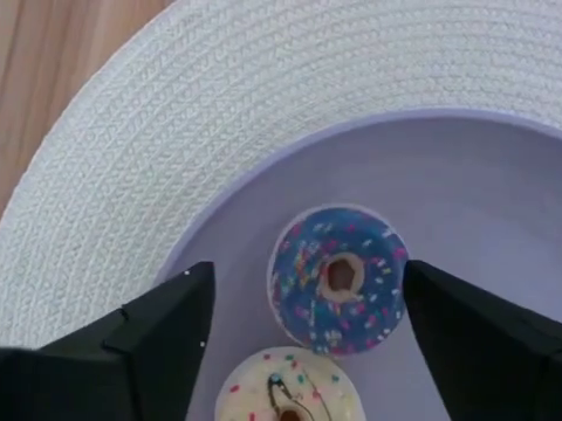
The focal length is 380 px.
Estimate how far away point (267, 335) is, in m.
0.135
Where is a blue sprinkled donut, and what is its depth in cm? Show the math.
Location: (337, 278)
Edge pixels: (331, 354), (341, 206)
Size in the image = √((341 - 331)² + (354 - 206)²) = 148 px
Actual size ≈ 4.7 cm
Depth = focal length × actual size / size in the image = 380 × 4.7 / 148 = 12.1 cm
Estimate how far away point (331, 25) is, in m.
0.142
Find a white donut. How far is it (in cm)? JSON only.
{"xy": [278, 390], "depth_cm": 12.0}
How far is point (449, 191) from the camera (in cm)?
13.2
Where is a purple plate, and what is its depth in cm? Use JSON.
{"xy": [520, 222], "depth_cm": 13.1}
